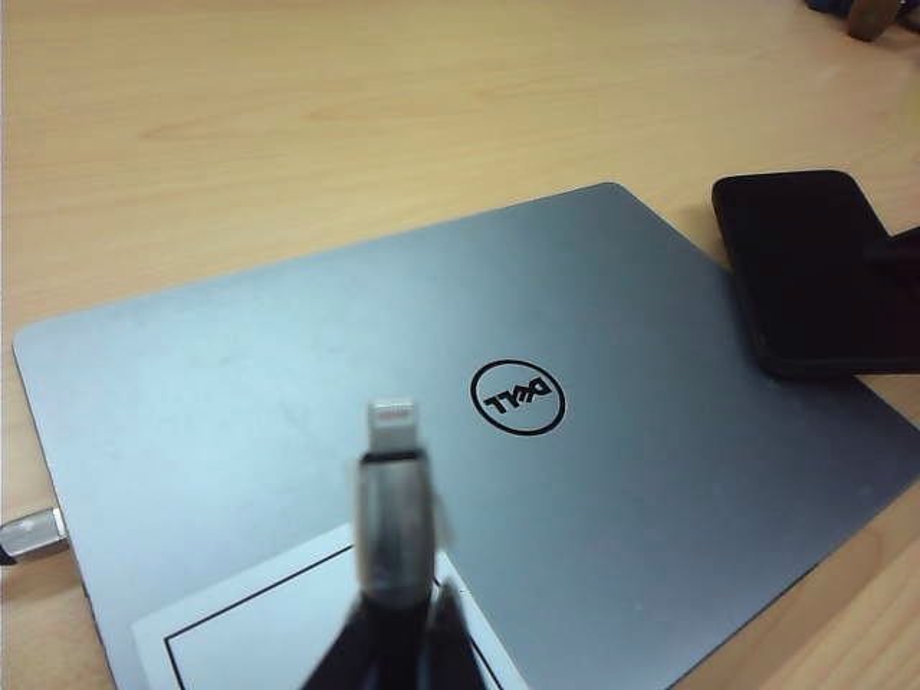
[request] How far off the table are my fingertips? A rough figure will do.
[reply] approximately 13 cm
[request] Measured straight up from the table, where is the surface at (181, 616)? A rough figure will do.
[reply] approximately 2 cm
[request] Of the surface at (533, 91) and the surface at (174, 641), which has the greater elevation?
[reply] the surface at (174, 641)
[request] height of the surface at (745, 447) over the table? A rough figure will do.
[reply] approximately 2 cm
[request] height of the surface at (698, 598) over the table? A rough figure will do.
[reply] approximately 2 cm
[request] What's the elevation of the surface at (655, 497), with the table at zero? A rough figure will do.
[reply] approximately 2 cm
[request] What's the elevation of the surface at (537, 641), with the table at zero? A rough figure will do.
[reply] approximately 2 cm
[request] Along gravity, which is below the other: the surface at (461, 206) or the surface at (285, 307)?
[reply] the surface at (461, 206)
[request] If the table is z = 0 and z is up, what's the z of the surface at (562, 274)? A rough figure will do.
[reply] approximately 2 cm
